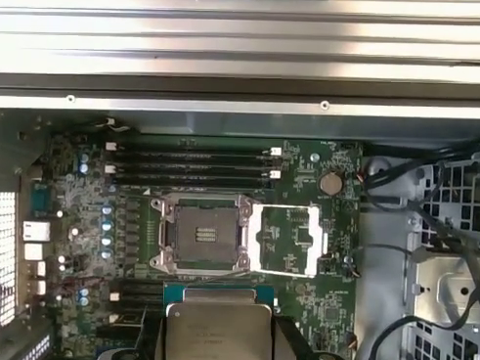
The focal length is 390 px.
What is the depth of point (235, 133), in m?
0.35
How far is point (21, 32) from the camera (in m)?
0.20
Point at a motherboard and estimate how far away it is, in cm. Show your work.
Pixel: (153, 212)
Edge pixels: (53, 245), (357, 245)
Apparent size = 357 - 53 = 304 px
Real size ≈ 28.6 cm
Distance = focal length × real size / apparent size = 390 × 28.6 / 304 = 36.7 cm
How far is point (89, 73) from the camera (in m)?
0.21
